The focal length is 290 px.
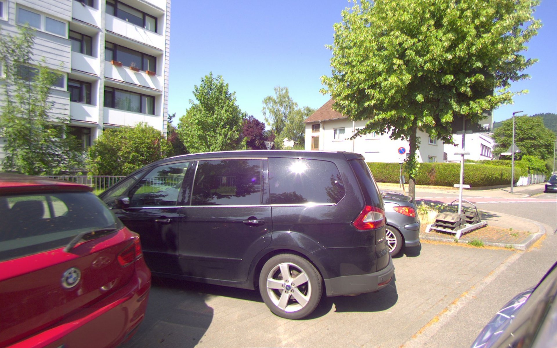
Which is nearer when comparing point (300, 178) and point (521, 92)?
point (300, 178)

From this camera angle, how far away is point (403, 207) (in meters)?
5.00

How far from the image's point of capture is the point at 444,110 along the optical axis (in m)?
7.12

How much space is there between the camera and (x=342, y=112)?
28.3ft

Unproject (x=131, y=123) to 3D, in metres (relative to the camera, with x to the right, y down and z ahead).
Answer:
(-9.06, -2.88, 18.26)

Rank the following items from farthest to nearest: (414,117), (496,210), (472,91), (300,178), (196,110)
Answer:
1. (196,110)
2. (496,210)
3. (414,117)
4. (472,91)
5. (300,178)

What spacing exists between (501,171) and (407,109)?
74.7ft

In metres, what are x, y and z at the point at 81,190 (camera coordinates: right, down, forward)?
(-1.37, 0.14, 2.05)

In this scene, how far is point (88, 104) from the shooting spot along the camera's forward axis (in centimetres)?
1639

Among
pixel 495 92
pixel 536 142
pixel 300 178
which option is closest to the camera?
pixel 300 178

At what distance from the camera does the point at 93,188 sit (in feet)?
7.16

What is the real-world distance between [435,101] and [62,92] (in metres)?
17.6

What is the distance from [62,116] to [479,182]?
27.6 meters

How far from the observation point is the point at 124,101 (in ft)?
62.5

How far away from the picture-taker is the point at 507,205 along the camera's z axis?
12869mm

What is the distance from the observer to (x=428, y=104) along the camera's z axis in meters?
7.21

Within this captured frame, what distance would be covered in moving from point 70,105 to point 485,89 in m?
18.6

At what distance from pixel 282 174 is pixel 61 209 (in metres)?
1.88

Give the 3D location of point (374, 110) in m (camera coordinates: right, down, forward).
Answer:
(3.13, -1.82, 9.05)

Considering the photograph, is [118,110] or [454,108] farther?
[118,110]

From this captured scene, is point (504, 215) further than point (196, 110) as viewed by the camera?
No

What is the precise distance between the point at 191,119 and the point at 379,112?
12.0 meters

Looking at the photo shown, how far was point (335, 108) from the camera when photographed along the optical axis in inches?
350
